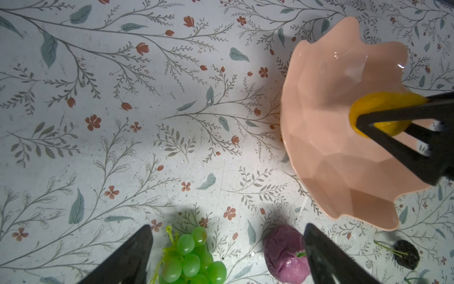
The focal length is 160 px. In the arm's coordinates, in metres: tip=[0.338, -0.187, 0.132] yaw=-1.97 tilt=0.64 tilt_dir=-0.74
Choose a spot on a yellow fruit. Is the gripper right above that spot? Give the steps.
Yellow fruit: at (382, 101)
Where the gripper would land: (203, 196)
Gap right in the image ≈ 0.179 m
Gap up in the image ≈ 0.100 m
Image right, in the arm's axes = (cos(yaw), sin(yaw)) = (cos(-1.97), sin(-1.97)) = (-0.389, -0.921)
Image up, in the arm's axes = (-sin(yaw), cos(yaw)) = (0.921, -0.389)
Move = gap right × image right + gap up × image up = 0.179 × (-0.389, -0.921) + 0.100 × (0.921, -0.389) = (0.022, -0.204) m
New position = tip + move = (0.338, -0.187) + (0.022, -0.204) = (0.360, -0.391) m
Length of the move = √(0.022² + (-0.204)²) = 0.205 m
Lined up (within 0.02 m)? 0.205 ≥ 0.02, so no
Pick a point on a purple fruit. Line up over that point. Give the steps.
Purple fruit: at (289, 268)
Where the gripper would land: (203, 196)
Gap right in the image ≈ 0.089 m
Gap up in the image ≈ -0.069 m
Image right, in the arm's axes = (cos(yaw), sin(yaw)) = (cos(-1.97), sin(-1.97)) = (-0.389, -0.921)
Image up, in the arm's axes = (-sin(yaw), cos(yaw)) = (0.921, -0.389)
Move = gap right × image right + gap up × image up = 0.089 × (-0.389, -0.921) + (-0.069) × (0.921, -0.389) = (-0.098, -0.055) m
New position = tip + move = (0.338, -0.187) + (-0.098, -0.055) = (0.240, -0.242) m
Length of the move = √((-0.098)² + (-0.055)²) = 0.112 m
Lined up before moving (within 0.02 m)? 0.112 ≥ 0.02, so no
